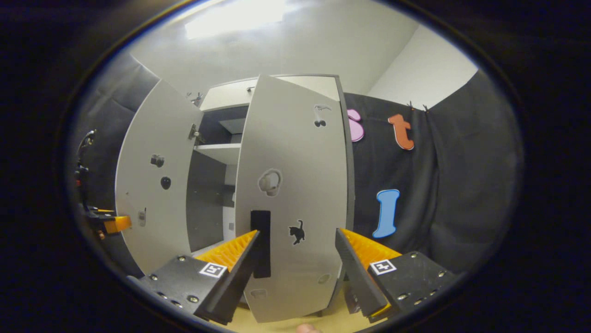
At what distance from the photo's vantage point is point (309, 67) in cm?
159.4

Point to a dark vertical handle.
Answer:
(262,242)

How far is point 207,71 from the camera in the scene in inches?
55.20

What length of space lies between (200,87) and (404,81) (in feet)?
9.505

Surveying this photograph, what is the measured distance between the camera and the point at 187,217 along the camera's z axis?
385 mm

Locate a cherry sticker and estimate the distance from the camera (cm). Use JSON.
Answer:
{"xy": [319, 120], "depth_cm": 34.0}

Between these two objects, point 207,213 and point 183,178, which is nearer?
point 183,178

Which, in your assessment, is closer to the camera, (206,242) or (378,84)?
(206,242)

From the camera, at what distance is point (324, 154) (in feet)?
1.076

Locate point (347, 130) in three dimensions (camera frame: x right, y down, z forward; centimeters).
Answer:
(14.9, -13.1, 39.7)

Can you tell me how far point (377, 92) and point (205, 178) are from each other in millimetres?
2400

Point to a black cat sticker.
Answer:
(295, 231)

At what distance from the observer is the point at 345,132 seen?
15.38 inches

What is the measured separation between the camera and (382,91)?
1582mm

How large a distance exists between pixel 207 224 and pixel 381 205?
35.30 inches

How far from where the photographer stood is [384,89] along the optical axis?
4.980ft

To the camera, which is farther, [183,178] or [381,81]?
[381,81]

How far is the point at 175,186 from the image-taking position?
338 millimetres

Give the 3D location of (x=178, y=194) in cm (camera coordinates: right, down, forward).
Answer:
(-36.6, 8.6, 35.1)

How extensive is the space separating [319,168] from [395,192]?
72.2 cm
